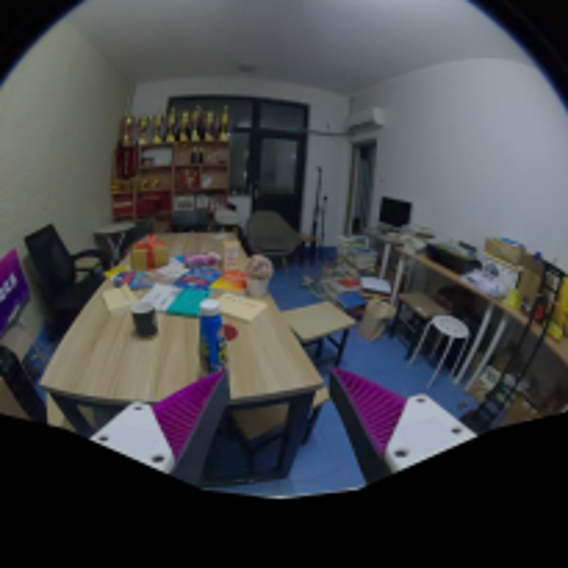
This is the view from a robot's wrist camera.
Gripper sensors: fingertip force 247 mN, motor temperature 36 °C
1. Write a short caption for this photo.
A gripper's view of a busy workroom with a cluttered table and a trophy shelf.
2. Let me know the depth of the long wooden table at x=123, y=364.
From the lens, the long wooden table at x=123, y=364 is about 0.53 metres away.
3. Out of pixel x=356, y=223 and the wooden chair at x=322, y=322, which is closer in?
Comparing how far pixel x=356, y=223 and the wooden chair at x=322, y=322 are from the camera, the nearer is the wooden chair at x=322, y=322.
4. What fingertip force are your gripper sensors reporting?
The reported fingertip force is 247 mN.
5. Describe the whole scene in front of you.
You are facing a wooden table holding a blue bottle, a dark cup, a gift-like box and colourful papers, with your two purple-padded gripper fingers in the foreground. Behind it are shelves topped with gold trophies, a grey armchair and a dark-framed door. Along the right wall, a long desk holds a monitor and piles of clutter, with a white round stool nearby on the blue floor.
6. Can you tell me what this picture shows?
It shows a cluttered room with a wooden table covered in assorted items, shelves of gold trophies at the back, and a long side desk along the right wall.
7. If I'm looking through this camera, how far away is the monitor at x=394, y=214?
The image puts the monitor at x=394, y=214 at a depth of 2.75 metres.
